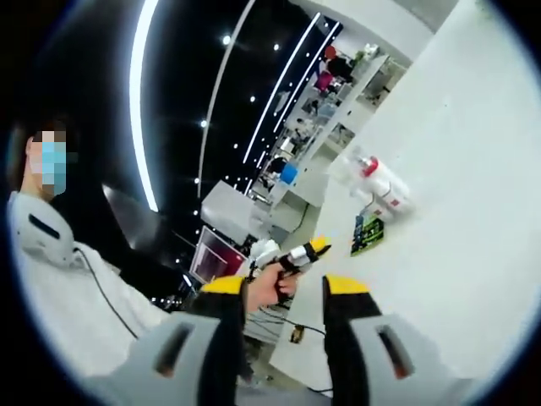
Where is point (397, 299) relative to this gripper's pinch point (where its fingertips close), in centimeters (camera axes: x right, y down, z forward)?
(17.7, 11.1, 8.3)

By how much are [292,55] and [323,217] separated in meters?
4.77

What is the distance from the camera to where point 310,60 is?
15.063 ft

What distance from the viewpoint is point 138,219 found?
0.53m

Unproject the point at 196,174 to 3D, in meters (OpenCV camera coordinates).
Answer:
(-2.081, -0.560, 3.869)

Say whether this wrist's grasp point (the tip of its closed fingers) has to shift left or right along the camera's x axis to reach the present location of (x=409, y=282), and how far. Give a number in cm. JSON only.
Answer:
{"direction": "right", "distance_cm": 19.4}

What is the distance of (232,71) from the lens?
2.62 m

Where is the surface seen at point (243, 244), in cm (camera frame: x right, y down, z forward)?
(-115.4, 134.4, 487.1)

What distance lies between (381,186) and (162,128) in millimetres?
2926

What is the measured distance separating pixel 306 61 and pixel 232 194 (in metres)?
5.02

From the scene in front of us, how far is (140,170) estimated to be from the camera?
170.1cm

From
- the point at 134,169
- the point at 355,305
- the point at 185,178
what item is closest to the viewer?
the point at 355,305

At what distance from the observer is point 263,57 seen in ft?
9.80

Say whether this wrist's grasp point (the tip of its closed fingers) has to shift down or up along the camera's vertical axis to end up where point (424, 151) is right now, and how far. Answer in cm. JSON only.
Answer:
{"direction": "up", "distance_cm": 16.9}

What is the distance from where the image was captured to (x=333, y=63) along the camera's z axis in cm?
309.5

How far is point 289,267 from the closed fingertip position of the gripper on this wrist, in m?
0.27

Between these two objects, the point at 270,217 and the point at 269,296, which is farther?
the point at 270,217

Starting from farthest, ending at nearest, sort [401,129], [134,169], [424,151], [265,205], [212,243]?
1. [265,205]
2. [134,169]
3. [212,243]
4. [401,129]
5. [424,151]

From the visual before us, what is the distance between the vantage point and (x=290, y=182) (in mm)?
3284

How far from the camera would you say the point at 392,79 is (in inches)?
85.13

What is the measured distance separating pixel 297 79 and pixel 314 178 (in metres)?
4.17

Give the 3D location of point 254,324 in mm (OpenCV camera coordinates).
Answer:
(-306, 1318, 1486)

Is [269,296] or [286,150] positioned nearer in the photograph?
[269,296]

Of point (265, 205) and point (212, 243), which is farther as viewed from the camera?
point (265, 205)

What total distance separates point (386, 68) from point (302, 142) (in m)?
3.37

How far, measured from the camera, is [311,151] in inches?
124.35

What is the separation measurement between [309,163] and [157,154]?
100.80 inches
